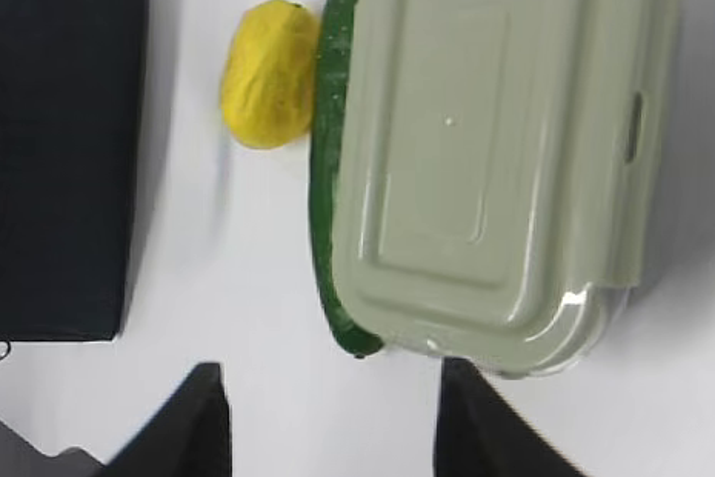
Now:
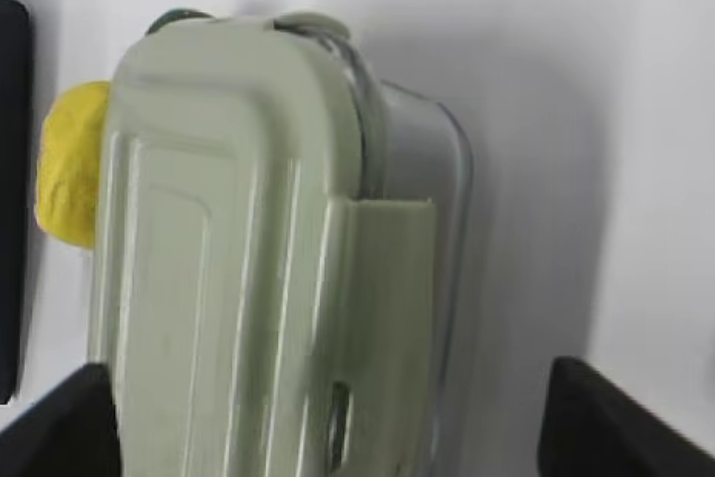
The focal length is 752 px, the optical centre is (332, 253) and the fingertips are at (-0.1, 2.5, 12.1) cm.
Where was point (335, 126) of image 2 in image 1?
out of view
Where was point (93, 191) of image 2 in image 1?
[281, 85]
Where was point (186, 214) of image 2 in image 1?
[481, 16]
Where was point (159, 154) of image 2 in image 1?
out of view
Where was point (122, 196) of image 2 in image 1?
[399, 26]
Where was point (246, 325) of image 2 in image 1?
[564, 65]
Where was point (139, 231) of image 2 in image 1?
[415, 50]
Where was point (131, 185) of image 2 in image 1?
[408, 16]
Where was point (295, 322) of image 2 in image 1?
[610, 51]
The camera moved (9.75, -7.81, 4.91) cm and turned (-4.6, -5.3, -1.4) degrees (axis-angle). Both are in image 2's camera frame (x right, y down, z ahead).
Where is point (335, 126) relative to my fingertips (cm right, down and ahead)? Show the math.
Same point in image 1: out of view, so can't triangulate
Depth by eye ≈ 13.1 cm
Right of the camera = (x − centre x) × depth / focal length = (335 − 332) × 13.1 / 752 = 0.1 cm
Down from the camera = (y − centre y) × depth / focal length = (126 − 253) × 13.1 / 752 = -2.2 cm
From the fingertips = (right, down, depth) − fingertips = (0.1, -2.2, 13.1) − (-0.1, 2.5, 12.1) = (0.2, -4.7, 1.0) cm
Is that point where the fingertips would close? no
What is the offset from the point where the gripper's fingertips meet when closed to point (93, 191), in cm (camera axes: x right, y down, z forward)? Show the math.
Same point in image 1: (281, 85)
Lens distortion: small
With the camera's turn undone = (281, 85) rotated by (4.6, 5.3, 1.4) degrees = (355, 20)
Parallax in x = 355 − 93 = 262 px
Pixels from centre = 355 − 332 = 23 px
Depth = (focal length × move right − pixels from centre × move ahead) / parallax = (752 × 9.75 − 23 × 4.91) / 262 = (7332 − 112.93) / 262 = 7219.07 / 262 = 27.6 cm
Right of the camera = (x − centre x) × depth / focal length = (93 − 332) × 27.6 / 752 = -8.8 cm
Down from the camera = (y − centre y) × depth / focal length = (191 − 253) × 27.6 / 752 = -2.3 cm
From the fingertips = (right, down, depth) − fingertips = (-8.8, -2.3, 27.6) − (-0.1, 2.5, 12.1) = (-8.7, -4.8, 15.5) cm
Is that point where the fingertips would close? no
